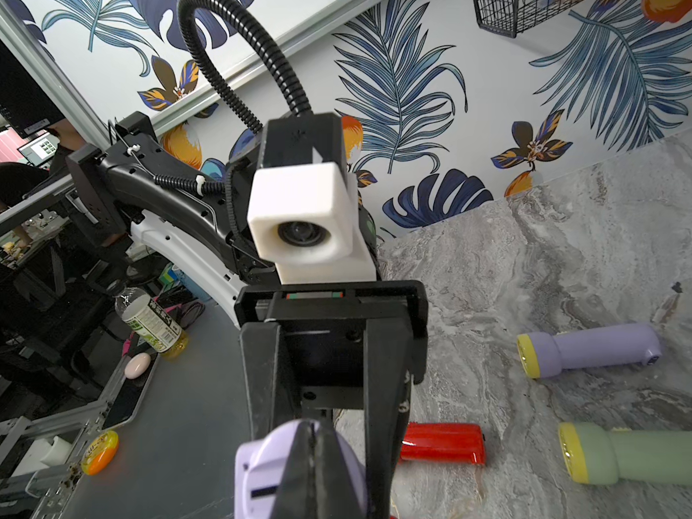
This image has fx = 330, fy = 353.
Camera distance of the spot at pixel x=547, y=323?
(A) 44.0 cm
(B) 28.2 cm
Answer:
(A) 44.0 cm
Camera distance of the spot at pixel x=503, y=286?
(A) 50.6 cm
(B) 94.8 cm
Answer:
(A) 50.6 cm
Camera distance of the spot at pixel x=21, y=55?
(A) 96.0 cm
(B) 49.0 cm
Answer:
(B) 49.0 cm
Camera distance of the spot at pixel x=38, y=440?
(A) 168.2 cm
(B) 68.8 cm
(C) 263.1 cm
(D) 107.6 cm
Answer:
(B) 68.8 cm
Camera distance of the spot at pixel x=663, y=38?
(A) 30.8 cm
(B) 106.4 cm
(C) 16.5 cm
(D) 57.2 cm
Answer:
(D) 57.2 cm
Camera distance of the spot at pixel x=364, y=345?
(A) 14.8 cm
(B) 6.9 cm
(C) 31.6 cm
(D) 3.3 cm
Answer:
(A) 14.8 cm
